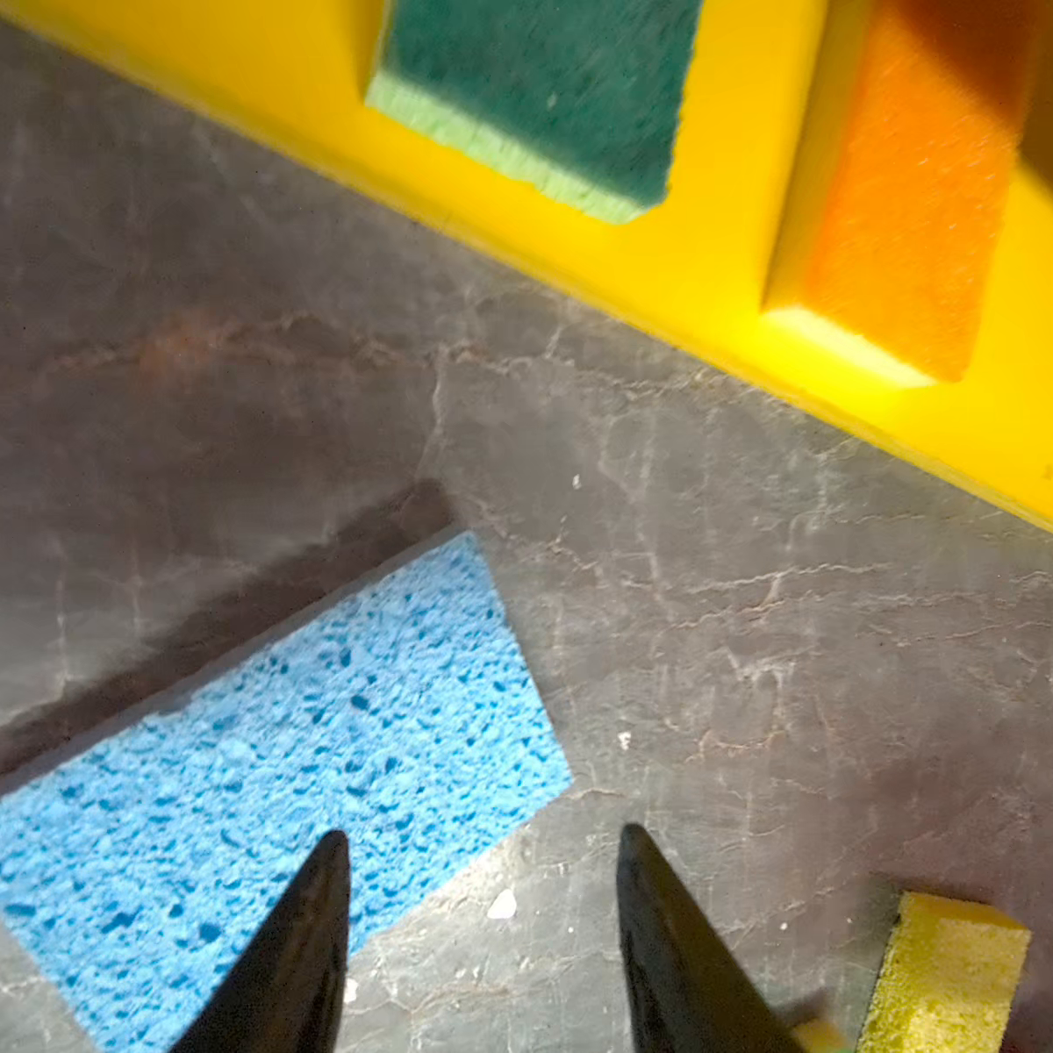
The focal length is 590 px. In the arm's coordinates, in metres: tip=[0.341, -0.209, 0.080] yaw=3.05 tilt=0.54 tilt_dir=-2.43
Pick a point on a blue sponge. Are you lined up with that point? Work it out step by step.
Blue sponge: pixel (267, 775)
Going straight down, the gripper lands at: (391, 728)
Gap right in the picture ≈ -0.029 m
Gap up in the picture ≈ -0.006 m
Picture right, in the arm's axes = (cos(yaw), sin(yaw)) = (cos(3.05), sin(3.05)) = (-0.996, 0.091)
Picture up, in the arm's axes = (-sin(yaw), cos(yaw)) = (-0.091, -0.996)
Move = gap right * picture right + gap up * picture up = -0.029 * (-0.996, 0.091) + (-0.006) * (-0.091, -0.996) = (0.029, 0.003) m
Goal = tip + move = (0.341, -0.209) + (0.029, 0.003) = (0.370, -0.206) m
Distance to move = sqrt(0.029^2 + 0.003^2) = 0.029 m
Lined up (within 0.02 m)? 0.029 >= 0.02, so no
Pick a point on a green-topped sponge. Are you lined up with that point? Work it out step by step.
Green-topped sponge: pixel (540, 90)
Going straight down, the gripper lands at: (391, 728)
Gap right in the picture ≈ 0.031 m
Gap up in the picture ≈ 0.134 m
Picture right, in the arm's axes = (cos(yaw), sin(yaw)) = (cos(3.05), sin(3.05)) = (-0.996, 0.091)
Picture up, in the arm's axes = (-sin(yaw), cos(yaw)) = (-0.091, -0.996)
Move = gap right * picture right + gap up * picture up = 0.031 * (-0.996, 0.091) + 0.134 * (-0.091, -0.996) = (-0.043, -0.131) m
Goal = tip + move = (0.341, -0.209) + (-0.043, -0.131) = (0.298, -0.340) m
Distance to move = sqrt((-0.043)^2 + (-0.131)^2) = 0.138 m
Lined up (within 0.02 m)? 0.138 >= 0.02, so no
